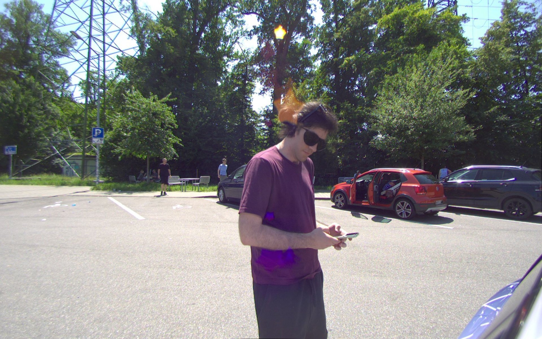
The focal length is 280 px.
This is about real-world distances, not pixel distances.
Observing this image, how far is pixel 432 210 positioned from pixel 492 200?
2.59 m

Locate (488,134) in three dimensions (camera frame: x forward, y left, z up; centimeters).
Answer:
(1959, -1545, 213)

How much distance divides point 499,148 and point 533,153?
10.2 ft

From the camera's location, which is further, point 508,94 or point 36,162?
point 36,162

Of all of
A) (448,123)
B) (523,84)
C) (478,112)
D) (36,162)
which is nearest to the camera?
(448,123)

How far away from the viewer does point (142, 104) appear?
17982mm

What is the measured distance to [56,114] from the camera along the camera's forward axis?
1826 inches

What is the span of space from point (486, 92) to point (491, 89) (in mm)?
459

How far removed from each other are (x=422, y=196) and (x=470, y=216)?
2068 mm

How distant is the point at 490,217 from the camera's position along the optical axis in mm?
8386

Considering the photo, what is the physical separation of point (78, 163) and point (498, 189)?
43.1 metres

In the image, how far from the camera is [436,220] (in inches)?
312

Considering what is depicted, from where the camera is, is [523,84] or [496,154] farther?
[523,84]

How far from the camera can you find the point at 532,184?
8.19m

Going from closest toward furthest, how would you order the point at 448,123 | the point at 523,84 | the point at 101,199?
the point at 101,199, the point at 448,123, the point at 523,84

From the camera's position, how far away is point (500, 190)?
8734 mm

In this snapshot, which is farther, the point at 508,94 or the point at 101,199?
the point at 508,94

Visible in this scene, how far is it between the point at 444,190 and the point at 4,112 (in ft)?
115

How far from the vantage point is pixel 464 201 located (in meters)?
9.49

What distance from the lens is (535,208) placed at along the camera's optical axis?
8.16 meters

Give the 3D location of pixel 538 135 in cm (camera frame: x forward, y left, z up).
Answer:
(2093, -2026, 222)

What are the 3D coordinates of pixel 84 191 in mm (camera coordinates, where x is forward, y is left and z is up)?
(15594, 10190, -1368)

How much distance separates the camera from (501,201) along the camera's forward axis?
8.65 m
